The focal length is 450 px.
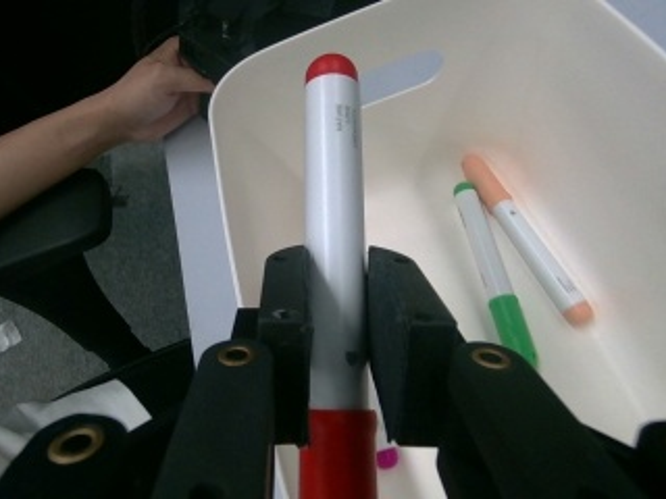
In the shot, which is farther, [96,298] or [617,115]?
[96,298]

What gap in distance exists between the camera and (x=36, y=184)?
0.363 m

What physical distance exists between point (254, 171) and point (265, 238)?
0.156 ft

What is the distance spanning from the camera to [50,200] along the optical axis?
373 mm

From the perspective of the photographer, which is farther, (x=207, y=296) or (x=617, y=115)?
(x=207, y=296)

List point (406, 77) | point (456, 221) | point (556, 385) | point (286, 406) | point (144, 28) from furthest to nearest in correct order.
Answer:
point (406, 77), point (144, 28), point (456, 221), point (556, 385), point (286, 406)

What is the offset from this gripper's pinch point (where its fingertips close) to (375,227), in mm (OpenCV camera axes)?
(31, -22, 217)

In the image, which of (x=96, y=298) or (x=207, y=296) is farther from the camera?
(x=96, y=298)

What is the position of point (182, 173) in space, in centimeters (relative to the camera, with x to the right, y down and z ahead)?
(-13.9, -7.0, 40.5)

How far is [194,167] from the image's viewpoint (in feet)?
1.333

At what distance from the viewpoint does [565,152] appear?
0.883 ft

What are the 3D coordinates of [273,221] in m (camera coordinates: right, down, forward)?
(-0.035, -0.017, 0.266)

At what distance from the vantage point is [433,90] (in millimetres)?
287

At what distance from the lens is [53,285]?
423 mm

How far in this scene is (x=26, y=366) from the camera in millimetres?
1102

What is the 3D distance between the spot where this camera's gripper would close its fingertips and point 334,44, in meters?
0.174

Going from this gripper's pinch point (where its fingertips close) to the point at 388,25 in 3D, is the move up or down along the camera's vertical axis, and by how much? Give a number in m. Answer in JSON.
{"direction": "up", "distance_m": 0.125}

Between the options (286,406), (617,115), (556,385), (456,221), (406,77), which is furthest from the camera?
(406,77)

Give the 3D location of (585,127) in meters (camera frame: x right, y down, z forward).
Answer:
(0.129, -0.063, 0.244)

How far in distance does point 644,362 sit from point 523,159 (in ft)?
0.453

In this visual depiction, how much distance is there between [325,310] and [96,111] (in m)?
0.352

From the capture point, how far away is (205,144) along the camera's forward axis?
0.415m

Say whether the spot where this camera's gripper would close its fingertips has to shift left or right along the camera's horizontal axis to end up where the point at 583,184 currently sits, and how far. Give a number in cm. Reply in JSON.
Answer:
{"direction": "right", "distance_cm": 14.0}

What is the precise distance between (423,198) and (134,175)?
1.261 metres

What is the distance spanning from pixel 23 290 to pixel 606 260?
0.475m

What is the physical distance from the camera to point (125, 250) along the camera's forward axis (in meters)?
1.237

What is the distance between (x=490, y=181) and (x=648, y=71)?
0.433 feet
